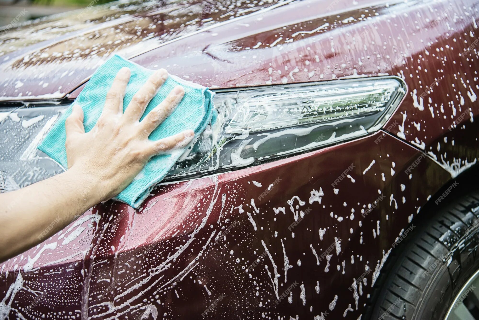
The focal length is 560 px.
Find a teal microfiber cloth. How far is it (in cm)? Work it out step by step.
Position in the image: (173, 125)
Edges: (46, 135), (211, 113)
Apparent span = √((211 − 46)² + (135 − 113)²) = 166 px
Real span ≈ 22.5 cm
Depth = focal length × real span / apparent span = 560 × 22.5 / 166 = 75.9 cm
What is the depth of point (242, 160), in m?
0.74
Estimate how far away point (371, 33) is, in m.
0.83
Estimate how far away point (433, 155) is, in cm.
84.0
